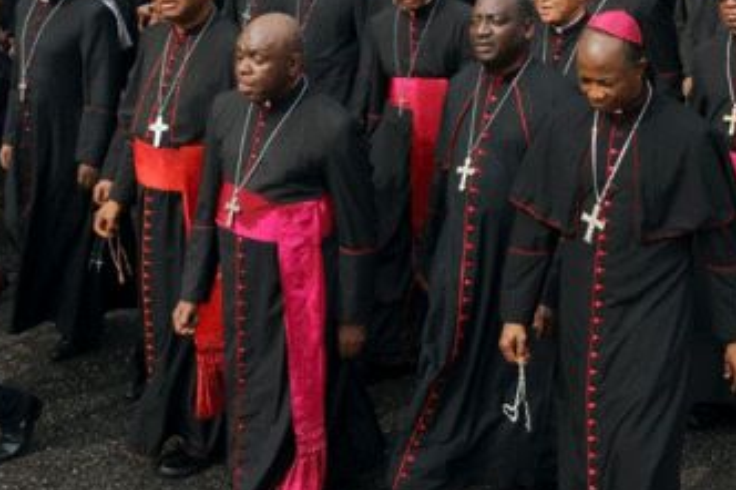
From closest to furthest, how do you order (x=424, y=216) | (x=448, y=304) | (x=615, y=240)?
1. (x=615, y=240)
2. (x=448, y=304)
3. (x=424, y=216)

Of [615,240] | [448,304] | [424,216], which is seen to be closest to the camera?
[615,240]

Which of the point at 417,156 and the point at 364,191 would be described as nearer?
the point at 364,191

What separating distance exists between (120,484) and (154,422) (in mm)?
255

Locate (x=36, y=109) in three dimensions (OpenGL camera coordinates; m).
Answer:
(-1.50, 0.61, -6.47)

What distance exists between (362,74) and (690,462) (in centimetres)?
231

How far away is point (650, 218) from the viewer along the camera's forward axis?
4.09 metres

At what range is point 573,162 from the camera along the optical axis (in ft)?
13.8

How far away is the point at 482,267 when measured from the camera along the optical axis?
4.93 m

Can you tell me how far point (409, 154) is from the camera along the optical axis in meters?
6.14

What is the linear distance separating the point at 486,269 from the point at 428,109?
1548 millimetres

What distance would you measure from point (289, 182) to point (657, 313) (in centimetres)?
124

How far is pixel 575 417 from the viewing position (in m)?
4.28

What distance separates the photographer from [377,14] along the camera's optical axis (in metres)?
6.65

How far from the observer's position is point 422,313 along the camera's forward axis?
6309 mm

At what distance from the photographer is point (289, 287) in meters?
4.61

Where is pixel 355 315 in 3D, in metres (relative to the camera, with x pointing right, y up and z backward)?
(-0.04, -0.23, -4.63)

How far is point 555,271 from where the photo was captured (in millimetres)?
4396

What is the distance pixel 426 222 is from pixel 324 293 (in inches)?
51.5

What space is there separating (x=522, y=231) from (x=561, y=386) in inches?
19.0

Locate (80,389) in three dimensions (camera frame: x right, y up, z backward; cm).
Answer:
(-124, -62, -619)

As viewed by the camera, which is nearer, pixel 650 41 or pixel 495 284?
pixel 495 284
